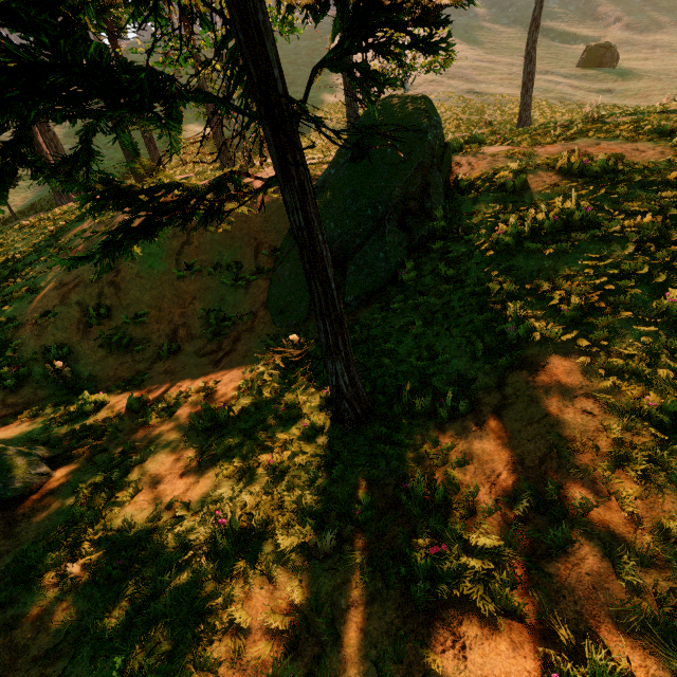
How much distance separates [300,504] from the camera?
14.4 feet

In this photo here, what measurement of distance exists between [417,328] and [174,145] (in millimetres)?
5027

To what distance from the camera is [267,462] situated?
5.09 metres

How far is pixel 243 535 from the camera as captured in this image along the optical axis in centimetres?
416

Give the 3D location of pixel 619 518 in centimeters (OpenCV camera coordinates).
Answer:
(277, 178, 334)

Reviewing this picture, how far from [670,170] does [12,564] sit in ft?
44.1

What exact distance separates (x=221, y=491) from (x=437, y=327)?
4.73 meters

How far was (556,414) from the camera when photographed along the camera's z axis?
452cm

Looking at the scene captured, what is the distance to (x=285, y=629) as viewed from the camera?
3180 mm

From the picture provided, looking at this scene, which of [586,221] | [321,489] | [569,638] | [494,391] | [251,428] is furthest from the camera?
[586,221]

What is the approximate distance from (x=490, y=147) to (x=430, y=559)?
12.0 meters

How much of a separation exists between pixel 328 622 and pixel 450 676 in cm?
108

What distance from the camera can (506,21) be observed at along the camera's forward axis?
65.3 metres

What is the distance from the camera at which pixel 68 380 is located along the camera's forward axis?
8992mm

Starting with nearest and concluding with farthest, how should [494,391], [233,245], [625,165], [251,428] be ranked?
[494,391], [251,428], [625,165], [233,245]

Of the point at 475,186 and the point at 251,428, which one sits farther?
the point at 475,186

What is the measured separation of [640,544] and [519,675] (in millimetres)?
1626

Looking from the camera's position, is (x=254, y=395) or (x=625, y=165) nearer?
(x=254, y=395)

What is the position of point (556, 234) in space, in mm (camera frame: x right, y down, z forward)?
(4283, -2043, 6637)

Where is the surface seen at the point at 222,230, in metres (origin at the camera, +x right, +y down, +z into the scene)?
(-3.61, -3.38, 10.54)

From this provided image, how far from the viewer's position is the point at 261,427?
6.01 metres

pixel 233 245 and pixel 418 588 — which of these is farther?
pixel 233 245

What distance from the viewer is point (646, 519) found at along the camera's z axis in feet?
10.6
